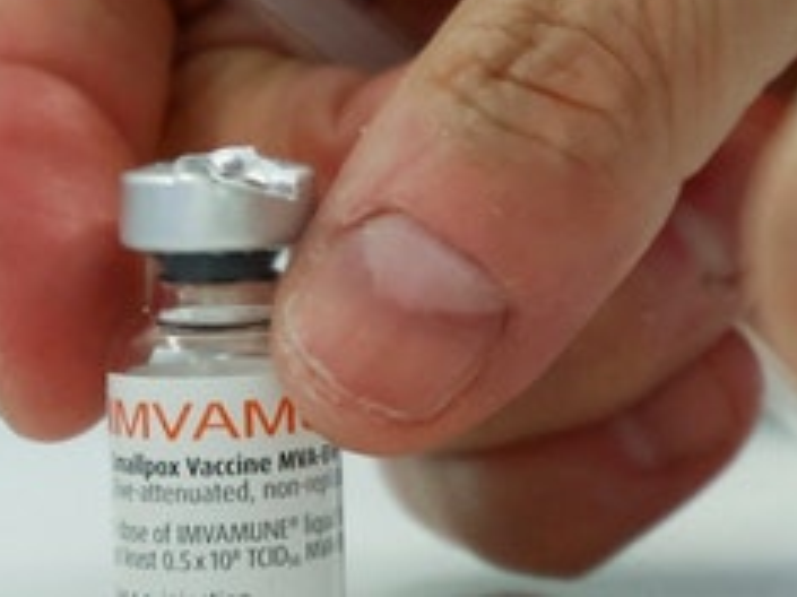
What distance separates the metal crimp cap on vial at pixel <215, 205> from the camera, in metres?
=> 0.300
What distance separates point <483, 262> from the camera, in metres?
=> 0.298
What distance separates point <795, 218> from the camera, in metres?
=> 0.222
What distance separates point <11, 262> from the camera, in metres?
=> 0.336
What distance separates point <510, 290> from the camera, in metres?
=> 0.299
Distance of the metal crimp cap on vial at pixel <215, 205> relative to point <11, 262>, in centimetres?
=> 4.0
